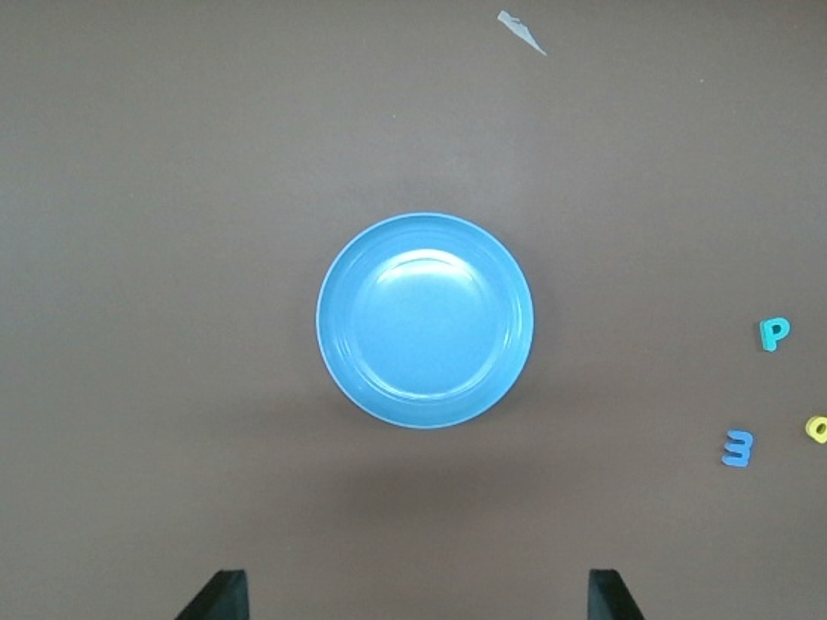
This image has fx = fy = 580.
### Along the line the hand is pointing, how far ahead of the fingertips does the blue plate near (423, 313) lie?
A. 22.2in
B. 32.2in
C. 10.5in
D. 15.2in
D.

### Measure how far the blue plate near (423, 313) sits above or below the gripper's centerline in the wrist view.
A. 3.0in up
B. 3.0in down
A.

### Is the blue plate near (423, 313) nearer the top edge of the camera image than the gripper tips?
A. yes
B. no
A.

